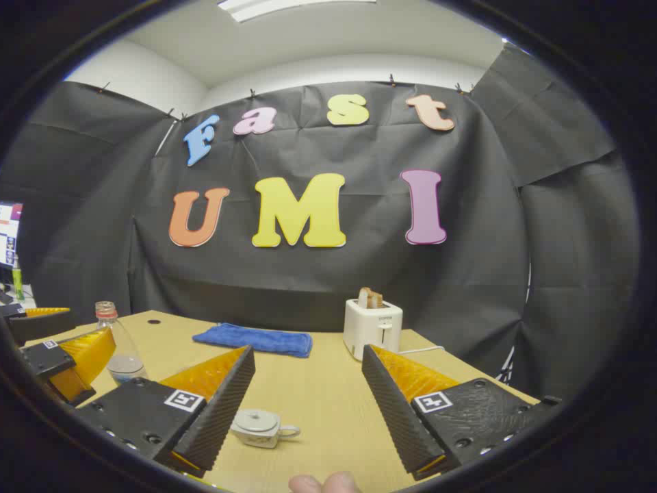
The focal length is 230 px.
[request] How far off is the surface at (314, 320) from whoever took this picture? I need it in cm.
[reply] 76.4cm
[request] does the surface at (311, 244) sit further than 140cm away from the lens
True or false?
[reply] false
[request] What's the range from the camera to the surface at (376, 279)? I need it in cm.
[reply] 74.8cm
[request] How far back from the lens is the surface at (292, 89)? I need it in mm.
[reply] 947mm
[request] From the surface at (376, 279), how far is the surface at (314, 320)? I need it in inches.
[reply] 11.2in
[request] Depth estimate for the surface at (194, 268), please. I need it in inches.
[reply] 31.9in
